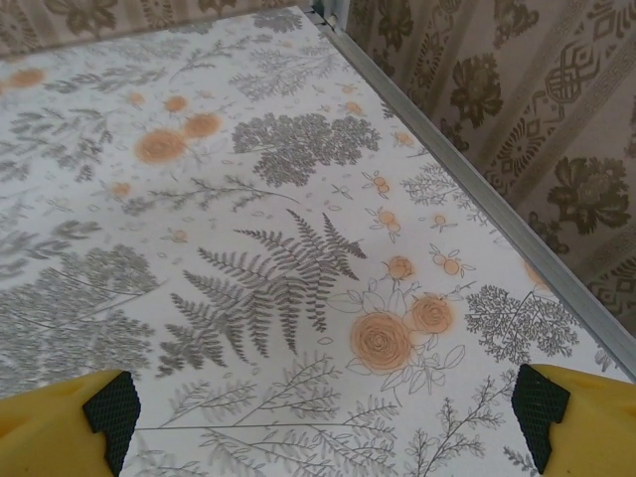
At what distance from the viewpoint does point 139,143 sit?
0.326 m

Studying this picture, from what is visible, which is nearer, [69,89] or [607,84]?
[607,84]

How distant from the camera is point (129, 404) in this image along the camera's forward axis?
0.091 m

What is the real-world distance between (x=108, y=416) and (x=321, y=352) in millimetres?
171

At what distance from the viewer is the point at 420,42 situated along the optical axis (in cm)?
41.2

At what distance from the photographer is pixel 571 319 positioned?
0.270m

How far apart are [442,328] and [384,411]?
6.8 centimetres

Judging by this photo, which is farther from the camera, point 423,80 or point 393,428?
point 423,80

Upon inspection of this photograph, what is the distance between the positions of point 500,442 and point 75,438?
22.8 cm

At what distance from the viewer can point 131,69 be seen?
0.379 meters

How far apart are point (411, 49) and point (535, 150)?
0.605 ft

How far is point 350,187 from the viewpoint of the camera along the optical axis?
319 millimetres

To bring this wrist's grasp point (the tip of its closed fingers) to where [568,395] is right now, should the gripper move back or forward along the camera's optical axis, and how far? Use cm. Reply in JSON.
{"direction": "back", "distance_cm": 1.9}

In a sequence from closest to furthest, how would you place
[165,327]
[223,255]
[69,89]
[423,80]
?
[165,327], [223,255], [69,89], [423,80]

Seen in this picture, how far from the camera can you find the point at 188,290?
0.847ft

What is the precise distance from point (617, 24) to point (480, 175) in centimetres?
17.1

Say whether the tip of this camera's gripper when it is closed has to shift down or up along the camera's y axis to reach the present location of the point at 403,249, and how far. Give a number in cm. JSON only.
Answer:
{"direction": "up", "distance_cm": 2.7}

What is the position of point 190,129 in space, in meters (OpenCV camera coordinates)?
(-0.115, -0.095, 0.340)

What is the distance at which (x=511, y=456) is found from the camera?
8.63 inches

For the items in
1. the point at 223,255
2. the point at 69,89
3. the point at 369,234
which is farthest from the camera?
the point at 69,89

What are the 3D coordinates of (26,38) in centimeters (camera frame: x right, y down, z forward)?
(-30.3, -20.5, 39.5)

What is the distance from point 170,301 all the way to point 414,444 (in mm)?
173

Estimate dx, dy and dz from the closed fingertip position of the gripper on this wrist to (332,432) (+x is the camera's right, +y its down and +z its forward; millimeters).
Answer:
(5, 75, 125)

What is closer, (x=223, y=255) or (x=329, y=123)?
(x=223, y=255)

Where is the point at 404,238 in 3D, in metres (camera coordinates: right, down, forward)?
(0.064, 0.001, 0.295)

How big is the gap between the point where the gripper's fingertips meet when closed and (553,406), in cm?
4.9

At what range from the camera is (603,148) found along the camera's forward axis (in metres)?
0.280
